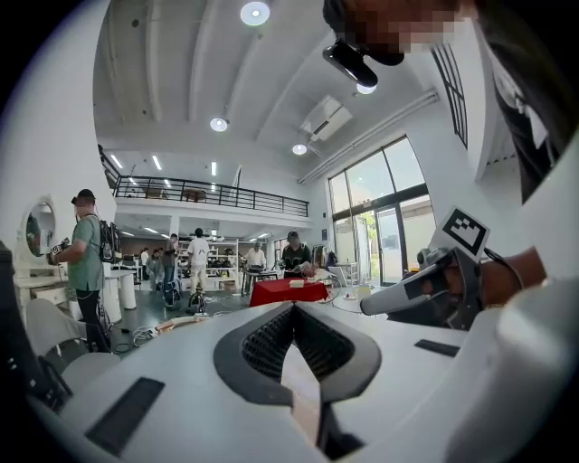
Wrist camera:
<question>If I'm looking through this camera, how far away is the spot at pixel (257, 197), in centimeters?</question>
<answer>529.5 centimeters</answer>
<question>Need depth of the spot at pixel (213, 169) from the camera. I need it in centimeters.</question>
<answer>545.0 centimeters</answer>
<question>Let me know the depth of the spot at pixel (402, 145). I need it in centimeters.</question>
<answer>315.5 centimeters</answer>
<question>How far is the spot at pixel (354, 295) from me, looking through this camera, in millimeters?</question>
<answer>1212 millimeters</answer>
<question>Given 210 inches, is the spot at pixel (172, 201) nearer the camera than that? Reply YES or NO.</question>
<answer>YES</answer>
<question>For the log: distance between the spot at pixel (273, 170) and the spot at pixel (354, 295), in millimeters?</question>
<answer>5979 millimeters</answer>
